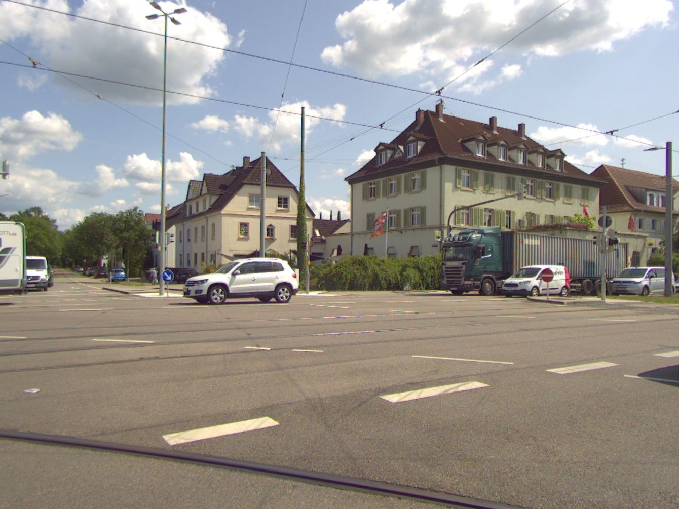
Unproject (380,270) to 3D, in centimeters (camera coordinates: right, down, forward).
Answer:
(265, 104, 3326)

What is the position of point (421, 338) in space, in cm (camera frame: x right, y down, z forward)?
(152, 151, 951)

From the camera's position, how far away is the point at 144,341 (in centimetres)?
830

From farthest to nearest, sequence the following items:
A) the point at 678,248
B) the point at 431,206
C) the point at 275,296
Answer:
the point at 678,248 → the point at 431,206 → the point at 275,296

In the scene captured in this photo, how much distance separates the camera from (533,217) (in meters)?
48.4

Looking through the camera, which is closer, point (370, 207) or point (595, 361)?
point (595, 361)

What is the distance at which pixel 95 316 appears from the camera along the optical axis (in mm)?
11634

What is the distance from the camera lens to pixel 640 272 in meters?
32.8

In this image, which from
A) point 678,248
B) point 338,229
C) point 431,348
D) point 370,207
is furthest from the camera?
point 678,248

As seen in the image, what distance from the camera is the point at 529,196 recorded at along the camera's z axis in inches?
1898

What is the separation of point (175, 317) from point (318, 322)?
3.53m

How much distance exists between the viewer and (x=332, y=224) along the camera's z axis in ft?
188

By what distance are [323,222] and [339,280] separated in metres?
25.7

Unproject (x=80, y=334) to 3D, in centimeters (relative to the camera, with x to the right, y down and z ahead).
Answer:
(-481, 142, 887)

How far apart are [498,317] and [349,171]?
39152 millimetres

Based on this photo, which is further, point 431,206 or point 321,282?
point 431,206

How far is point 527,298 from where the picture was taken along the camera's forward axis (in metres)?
22.0

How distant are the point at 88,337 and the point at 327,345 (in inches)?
169

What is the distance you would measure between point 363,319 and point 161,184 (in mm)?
16745

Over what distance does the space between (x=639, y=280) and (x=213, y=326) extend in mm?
30597

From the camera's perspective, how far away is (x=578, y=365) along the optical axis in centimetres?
720

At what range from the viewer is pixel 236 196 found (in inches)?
2017

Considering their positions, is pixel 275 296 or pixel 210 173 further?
pixel 210 173
